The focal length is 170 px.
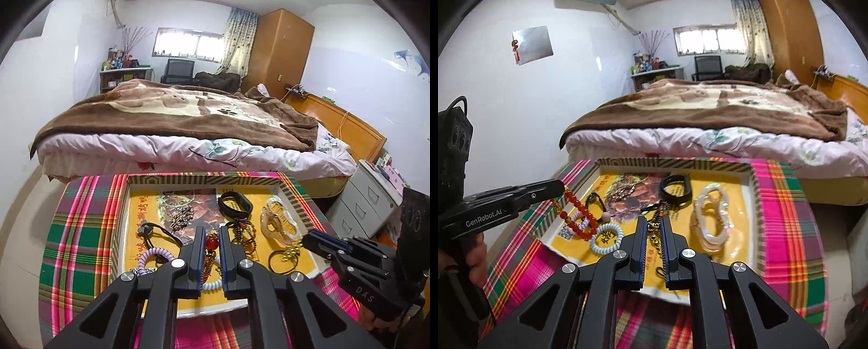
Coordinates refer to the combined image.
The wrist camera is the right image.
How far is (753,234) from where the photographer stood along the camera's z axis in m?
0.184

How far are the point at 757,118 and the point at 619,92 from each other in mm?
1971

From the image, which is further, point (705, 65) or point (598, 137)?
point (705, 65)

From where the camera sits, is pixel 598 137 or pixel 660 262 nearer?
pixel 660 262

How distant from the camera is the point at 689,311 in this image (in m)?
0.133

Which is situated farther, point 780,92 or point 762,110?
point 780,92

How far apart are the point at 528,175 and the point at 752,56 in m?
3.159

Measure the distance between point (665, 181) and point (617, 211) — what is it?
0.321ft

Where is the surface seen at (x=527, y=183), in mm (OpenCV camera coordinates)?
(-1047, 25, 1102)

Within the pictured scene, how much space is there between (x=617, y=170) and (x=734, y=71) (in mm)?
2333

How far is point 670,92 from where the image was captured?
106.5 centimetres

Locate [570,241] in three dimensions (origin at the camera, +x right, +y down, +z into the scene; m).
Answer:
(-0.136, 0.102, 0.238)

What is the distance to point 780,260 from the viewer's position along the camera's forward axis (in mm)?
144

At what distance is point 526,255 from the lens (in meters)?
0.221

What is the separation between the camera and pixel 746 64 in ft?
5.571

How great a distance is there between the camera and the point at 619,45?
1.849 m

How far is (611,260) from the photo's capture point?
0.233 ft
